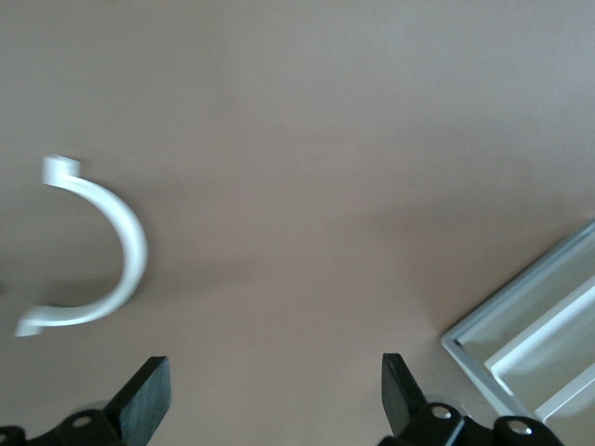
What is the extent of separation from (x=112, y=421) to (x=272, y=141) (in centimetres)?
31.7

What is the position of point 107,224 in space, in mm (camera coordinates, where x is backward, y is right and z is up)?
(-381, -205, 3)

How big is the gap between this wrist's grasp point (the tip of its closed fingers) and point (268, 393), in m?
0.365

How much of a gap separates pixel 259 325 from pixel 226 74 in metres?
0.293

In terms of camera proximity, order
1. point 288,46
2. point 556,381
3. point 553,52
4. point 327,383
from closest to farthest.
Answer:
point 288,46 → point 556,381 → point 553,52 → point 327,383

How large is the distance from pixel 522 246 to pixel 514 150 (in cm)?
13.8

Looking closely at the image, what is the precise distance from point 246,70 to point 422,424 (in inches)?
13.71

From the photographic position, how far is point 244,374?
472 mm

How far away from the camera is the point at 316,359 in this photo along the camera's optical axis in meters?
0.486

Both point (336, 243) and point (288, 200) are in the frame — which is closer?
point (288, 200)

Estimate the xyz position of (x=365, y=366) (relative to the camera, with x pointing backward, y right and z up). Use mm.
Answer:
(-506, 92, -197)

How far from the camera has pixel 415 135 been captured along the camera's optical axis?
415 mm

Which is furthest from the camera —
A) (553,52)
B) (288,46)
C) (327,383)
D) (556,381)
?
(327,383)

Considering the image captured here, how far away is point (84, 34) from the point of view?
32.6cm

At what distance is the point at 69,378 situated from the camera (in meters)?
0.426

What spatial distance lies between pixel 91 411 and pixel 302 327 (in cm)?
37.1

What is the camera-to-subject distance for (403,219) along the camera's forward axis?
446 millimetres

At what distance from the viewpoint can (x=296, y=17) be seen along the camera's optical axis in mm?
354

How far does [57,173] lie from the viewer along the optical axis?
348 millimetres

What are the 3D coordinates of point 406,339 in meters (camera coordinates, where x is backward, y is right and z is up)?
(-0.504, 0.149, -0.158)

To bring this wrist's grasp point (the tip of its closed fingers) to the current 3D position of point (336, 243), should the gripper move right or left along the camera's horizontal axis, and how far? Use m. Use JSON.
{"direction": "right", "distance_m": 0.054}

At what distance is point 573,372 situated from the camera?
381 millimetres

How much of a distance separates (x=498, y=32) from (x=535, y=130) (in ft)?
0.422

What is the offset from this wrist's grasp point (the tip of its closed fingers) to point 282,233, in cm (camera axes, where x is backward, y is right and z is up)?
(-25.7, -1.1, 5.4)

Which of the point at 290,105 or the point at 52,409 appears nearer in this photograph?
the point at 290,105

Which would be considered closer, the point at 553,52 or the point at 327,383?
the point at 553,52

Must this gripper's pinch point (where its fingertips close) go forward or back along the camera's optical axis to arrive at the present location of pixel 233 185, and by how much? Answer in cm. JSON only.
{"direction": "forward", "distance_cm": 22.9}
